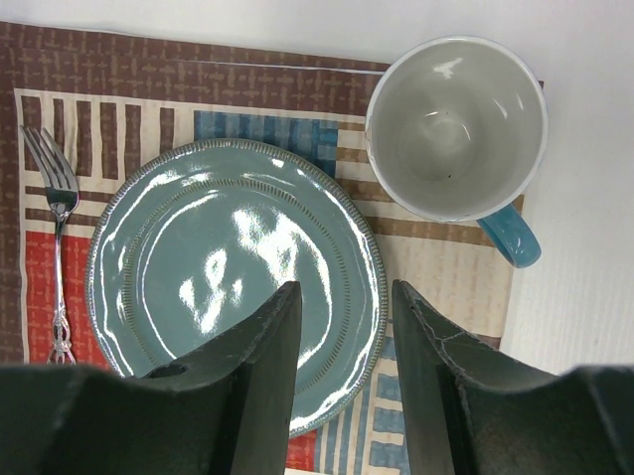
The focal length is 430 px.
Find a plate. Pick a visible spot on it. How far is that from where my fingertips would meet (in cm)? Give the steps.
Where the fingertips would meet: at (345, 288), depth ≈ 15.0 cm
Plate: at (230, 258), depth ≈ 31.2 cm
Ahead = object depth − fingertip depth = 31.2 − 15.0 = 16.2 cm
Right of the fingertips ≈ -8.5 cm
Down from the fingertips ≈ -0.3 cm
Distance = √(ahead² + right² + down²) = √(16.2² + (-8.5)² + (-0.3)²) = 18.3 cm
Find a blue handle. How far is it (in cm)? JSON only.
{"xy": [511, 237], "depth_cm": 21.1}
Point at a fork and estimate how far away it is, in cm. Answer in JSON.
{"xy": [59, 199], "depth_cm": 32.6}
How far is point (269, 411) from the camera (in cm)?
8.8
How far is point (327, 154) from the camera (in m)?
0.30
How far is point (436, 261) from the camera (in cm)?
30.4
